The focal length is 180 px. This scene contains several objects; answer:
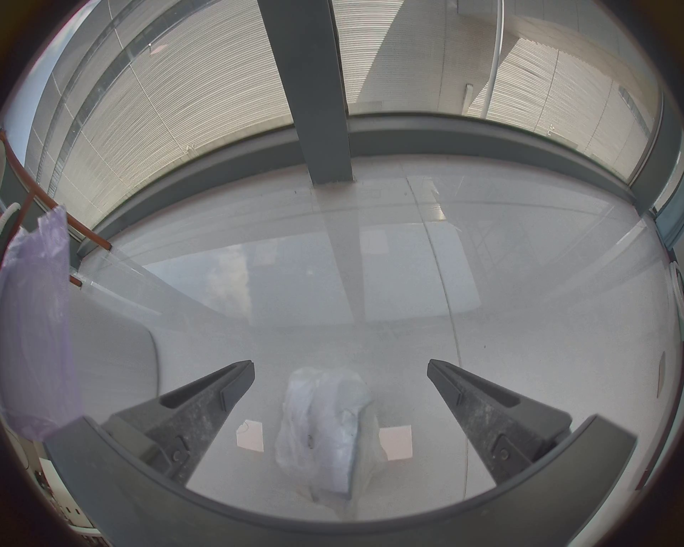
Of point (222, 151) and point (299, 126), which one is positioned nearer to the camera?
point (299, 126)

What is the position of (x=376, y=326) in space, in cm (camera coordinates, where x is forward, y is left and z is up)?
(16.5, -3.3, -4.8)

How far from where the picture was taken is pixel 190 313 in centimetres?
19.9

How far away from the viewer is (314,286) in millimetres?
193

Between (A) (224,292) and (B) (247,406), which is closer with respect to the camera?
(B) (247,406)

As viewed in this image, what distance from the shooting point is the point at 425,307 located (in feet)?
0.55

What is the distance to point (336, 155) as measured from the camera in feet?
0.72

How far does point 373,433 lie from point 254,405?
4.41 inches

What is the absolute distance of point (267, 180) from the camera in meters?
0.29

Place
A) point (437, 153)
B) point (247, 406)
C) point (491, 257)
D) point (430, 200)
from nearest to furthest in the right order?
1. point (247, 406)
2. point (491, 257)
3. point (430, 200)
4. point (437, 153)

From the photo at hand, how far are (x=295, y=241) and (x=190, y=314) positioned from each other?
0.17 meters

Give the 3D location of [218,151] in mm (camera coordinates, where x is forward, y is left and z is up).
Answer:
(311, 266, 269)

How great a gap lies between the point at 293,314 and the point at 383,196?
0.19 meters

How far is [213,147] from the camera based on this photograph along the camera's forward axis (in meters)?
0.31

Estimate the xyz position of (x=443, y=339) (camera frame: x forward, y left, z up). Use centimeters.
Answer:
(15.0, -9.5, -5.9)

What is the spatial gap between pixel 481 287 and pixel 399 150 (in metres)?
0.27

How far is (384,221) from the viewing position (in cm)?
21.9

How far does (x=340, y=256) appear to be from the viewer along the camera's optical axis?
205 millimetres

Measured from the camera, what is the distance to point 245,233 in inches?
9.63

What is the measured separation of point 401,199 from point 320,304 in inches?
6.89

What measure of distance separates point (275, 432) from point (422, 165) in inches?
15.89

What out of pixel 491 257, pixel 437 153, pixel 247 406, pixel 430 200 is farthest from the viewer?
pixel 437 153

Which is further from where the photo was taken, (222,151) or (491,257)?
(222,151)
